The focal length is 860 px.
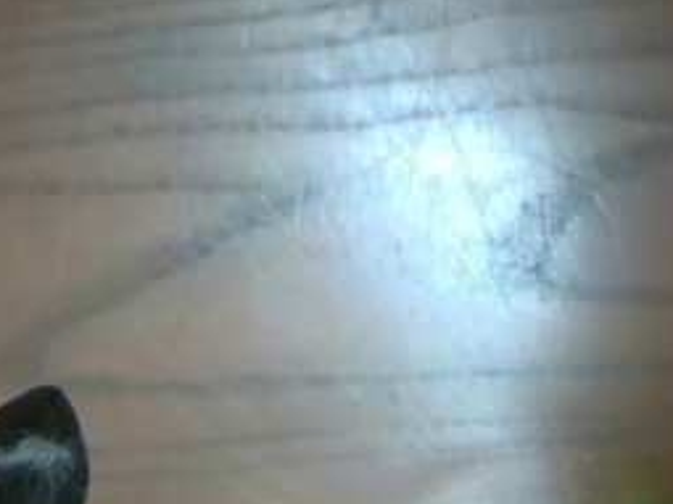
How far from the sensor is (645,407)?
0.743 ft

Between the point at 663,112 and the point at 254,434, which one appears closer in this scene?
the point at 663,112

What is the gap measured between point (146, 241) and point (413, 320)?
6.8 cm

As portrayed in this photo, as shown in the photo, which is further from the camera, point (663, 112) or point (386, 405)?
point (386, 405)

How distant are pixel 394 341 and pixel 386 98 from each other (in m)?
0.070

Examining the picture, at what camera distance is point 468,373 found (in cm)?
22.9

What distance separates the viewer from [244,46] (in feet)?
0.595

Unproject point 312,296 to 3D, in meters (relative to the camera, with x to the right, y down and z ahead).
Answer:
(-0.005, 0.011, 0.221)

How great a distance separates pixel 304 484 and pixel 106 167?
0.114 metres

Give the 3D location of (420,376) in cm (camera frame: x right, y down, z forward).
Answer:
(2.3, 3.3, 23.2)

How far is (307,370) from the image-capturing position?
23.7 centimetres

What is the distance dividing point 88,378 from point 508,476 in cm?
12.0

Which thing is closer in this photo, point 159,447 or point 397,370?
point 397,370

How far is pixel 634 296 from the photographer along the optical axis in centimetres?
20.4

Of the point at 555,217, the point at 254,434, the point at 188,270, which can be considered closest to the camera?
the point at 555,217

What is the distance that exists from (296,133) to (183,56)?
0.029 metres

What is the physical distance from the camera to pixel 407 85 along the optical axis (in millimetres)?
180

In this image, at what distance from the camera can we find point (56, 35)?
0.188 metres

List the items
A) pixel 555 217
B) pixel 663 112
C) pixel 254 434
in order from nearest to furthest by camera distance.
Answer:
pixel 663 112 → pixel 555 217 → pixel 254 434

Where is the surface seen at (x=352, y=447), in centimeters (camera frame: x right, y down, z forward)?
(0.6, 5.5, 25.3)

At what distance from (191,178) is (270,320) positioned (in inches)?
1.77

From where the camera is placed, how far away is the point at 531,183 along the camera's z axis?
190 millimetres

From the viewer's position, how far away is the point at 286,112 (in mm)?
189
